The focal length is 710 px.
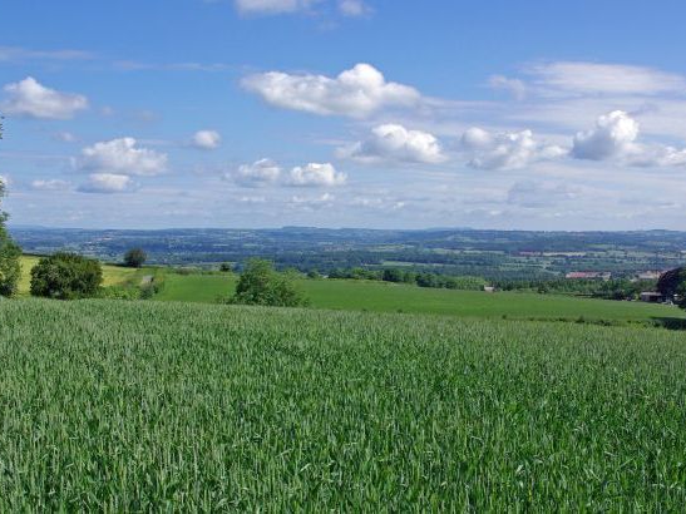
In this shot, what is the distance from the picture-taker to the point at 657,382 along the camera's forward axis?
16.0 metres

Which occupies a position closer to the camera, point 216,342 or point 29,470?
point 29,470

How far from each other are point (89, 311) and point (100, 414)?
20428 millimetres

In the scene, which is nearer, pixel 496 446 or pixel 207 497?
pixel 207 497

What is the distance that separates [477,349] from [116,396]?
40.0ft

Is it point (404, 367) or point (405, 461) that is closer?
point (405, 461)

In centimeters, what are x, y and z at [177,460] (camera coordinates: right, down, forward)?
(-189, 233, 815)

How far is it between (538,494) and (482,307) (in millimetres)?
67255

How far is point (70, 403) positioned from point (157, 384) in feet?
6.54

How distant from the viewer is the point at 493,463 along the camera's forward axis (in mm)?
8031

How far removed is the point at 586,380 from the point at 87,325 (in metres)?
14.9

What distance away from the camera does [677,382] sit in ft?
52.8

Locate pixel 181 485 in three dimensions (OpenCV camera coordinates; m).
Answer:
(-1.62, 2.29, 7.12)

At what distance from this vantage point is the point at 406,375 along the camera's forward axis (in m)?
14.8

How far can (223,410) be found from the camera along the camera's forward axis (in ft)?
35.0

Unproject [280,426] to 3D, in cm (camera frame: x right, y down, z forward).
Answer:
(-86, 233, 972)

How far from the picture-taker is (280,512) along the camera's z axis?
255 inches

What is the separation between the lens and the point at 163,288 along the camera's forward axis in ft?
255

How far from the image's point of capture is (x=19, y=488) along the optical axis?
681 centimetres

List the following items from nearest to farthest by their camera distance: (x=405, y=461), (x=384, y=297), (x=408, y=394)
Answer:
(x=405, y=461) < (x=408, y=394) < (x=384, y=297)

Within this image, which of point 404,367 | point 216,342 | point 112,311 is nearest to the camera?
point 404,367

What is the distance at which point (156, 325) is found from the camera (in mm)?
23955

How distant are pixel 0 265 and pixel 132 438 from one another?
202ft
